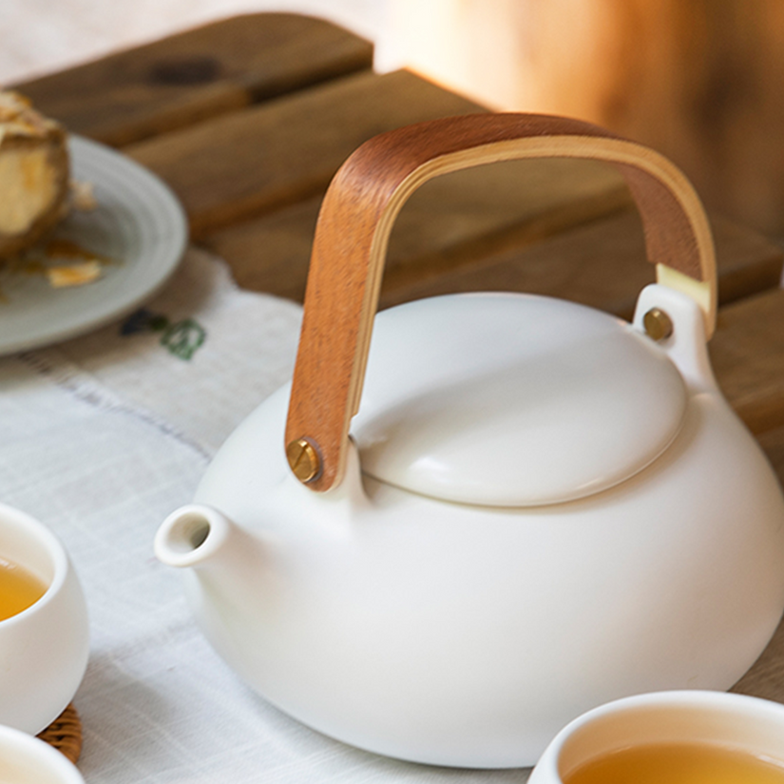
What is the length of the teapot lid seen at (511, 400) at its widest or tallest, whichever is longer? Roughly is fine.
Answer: Estimated 88 millimetres.
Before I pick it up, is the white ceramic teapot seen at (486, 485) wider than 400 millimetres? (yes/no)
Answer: no
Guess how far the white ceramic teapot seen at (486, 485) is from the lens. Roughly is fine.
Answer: Estimated at 738 millimetres.
